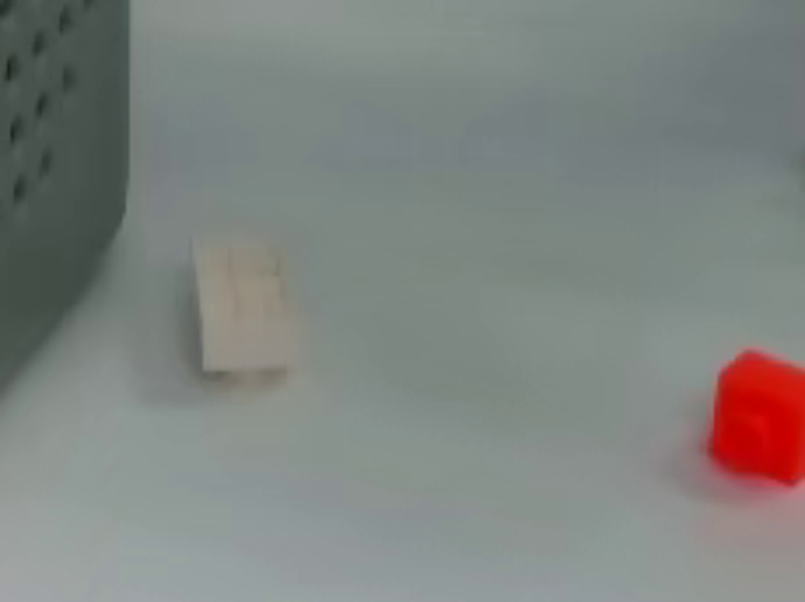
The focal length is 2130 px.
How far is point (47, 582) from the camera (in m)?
0.313
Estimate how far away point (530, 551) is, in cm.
32.2
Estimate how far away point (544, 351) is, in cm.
37.3
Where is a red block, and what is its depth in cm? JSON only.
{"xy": [775, 407], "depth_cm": 33.3}
